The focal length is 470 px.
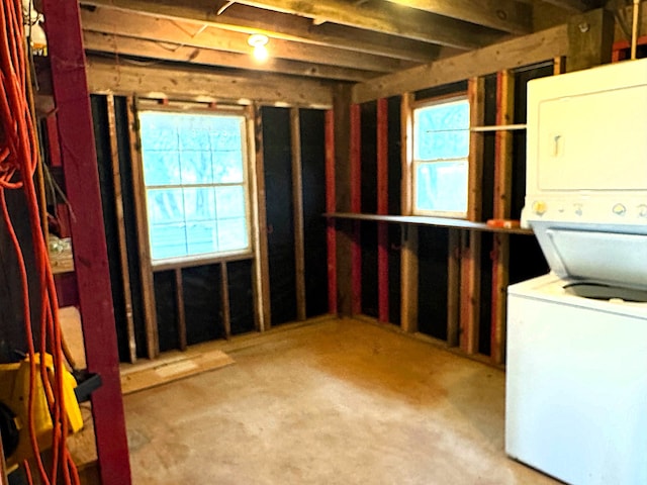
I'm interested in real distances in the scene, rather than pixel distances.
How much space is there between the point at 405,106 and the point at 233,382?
2504mm

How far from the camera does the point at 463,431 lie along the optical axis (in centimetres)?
255

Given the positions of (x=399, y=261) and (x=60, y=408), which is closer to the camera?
(x=60, y=408)

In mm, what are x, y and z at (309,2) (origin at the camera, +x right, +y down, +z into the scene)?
(-70, -1237, 2443)

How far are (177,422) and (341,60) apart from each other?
2.72 metres

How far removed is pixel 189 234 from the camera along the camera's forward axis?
388 cm

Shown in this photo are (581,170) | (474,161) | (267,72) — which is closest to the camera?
(581,170)

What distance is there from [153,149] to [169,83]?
0.51 meters

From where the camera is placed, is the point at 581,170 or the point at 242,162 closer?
the point at 581,170

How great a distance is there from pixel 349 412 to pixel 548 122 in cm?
189

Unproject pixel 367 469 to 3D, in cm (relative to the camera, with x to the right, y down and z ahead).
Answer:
(21, 108, 226)

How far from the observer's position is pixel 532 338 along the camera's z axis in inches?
85.4

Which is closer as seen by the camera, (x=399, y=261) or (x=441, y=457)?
(x=441, y=457)

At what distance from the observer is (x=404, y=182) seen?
3.94m

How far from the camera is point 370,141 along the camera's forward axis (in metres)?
4.28

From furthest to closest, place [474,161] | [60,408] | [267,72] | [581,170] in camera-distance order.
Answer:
[267,72] > [474,161] > [581,170] > [60,408]

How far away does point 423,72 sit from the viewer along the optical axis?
144 inches

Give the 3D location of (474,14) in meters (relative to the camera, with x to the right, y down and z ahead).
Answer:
(0.83, -1.25, 2.61)

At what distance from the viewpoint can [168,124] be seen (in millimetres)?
3678

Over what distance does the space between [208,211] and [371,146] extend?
155 centimetres

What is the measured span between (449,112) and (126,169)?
246 cm

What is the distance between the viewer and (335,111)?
441 centimetres

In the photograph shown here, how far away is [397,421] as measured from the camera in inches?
105
